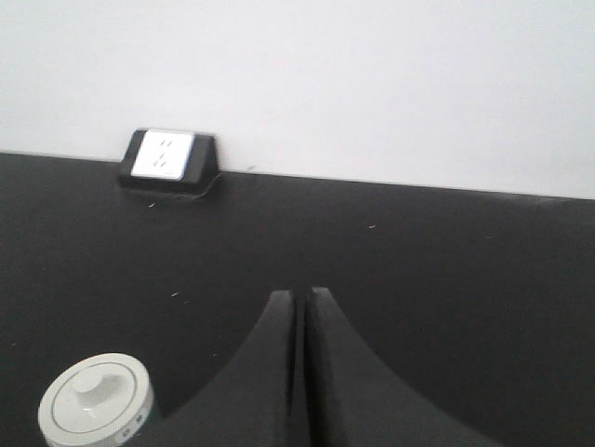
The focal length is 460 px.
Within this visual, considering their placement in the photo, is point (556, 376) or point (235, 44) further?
point (235, 44)

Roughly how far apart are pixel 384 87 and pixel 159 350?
475mm

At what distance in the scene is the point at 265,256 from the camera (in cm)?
62.8

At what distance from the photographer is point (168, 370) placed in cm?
48.0

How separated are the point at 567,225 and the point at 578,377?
0.907ft

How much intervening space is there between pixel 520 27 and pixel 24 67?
0.790 m

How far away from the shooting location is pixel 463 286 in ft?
1.866

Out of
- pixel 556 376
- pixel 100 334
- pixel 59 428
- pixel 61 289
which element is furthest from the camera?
pixel 61 289

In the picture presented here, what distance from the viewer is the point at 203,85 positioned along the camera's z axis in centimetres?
75.2

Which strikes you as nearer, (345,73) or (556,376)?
(556,376)

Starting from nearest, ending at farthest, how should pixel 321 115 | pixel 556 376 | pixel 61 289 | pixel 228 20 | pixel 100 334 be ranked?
pixel 556 376
pixel 100 334
pixel 61 289
pixel 228 20
pixel 321 115

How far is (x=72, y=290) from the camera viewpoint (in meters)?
0.585

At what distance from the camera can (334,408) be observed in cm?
7.1

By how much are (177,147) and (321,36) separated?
305 millimetres

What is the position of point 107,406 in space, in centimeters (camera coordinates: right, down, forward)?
(-14.4, 14.9, 35.1)

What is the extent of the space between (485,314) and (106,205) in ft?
1.907

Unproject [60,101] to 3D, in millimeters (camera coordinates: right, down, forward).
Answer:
(-426, -194, 832)

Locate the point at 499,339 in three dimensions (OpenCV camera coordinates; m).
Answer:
(0.218, 0.140, 0.501)

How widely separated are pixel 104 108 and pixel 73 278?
351 mm

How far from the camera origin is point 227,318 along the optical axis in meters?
0.538

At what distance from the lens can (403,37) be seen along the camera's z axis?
641 millimetres

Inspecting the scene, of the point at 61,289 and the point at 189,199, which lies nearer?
the point at 61,289

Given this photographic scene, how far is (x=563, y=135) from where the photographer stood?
0.675m
